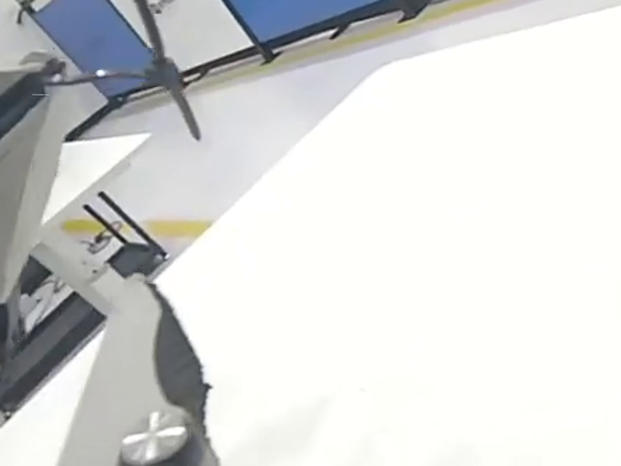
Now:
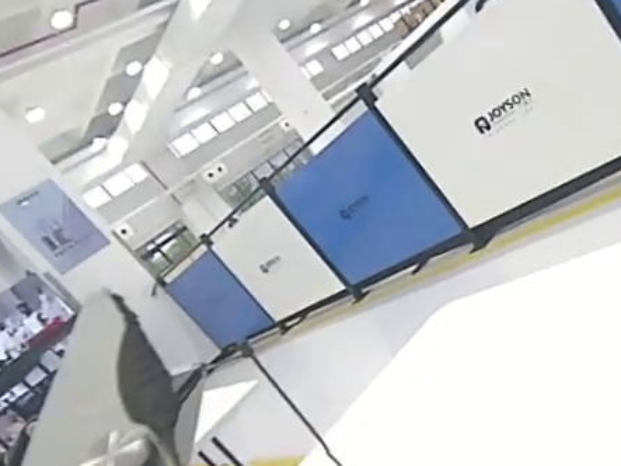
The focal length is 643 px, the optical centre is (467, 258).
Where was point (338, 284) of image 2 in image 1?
[245, 39]
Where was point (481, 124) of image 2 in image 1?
out of view
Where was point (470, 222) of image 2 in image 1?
out of view
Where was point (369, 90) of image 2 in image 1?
out of view
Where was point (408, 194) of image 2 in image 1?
out of view
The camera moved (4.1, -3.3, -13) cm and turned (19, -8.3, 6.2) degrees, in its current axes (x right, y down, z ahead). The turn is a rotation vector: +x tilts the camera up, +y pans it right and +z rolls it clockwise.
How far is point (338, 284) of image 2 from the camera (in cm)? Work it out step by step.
Same point in image 1: (245, 39)
Lens distortion: small
Without the rotation = (245, 39) rotated by (-19, 8.3, -6.2) degrees = (344, 282)
Parallax in x = 344 − 338 = 6 px, too small to triangulate
Depth by eye ≈ 433.4 cm
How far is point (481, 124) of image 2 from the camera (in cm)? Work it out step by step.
Same point in image 1: out of view, so can't triangulate
Depth by eye ≈ 308.4 cm
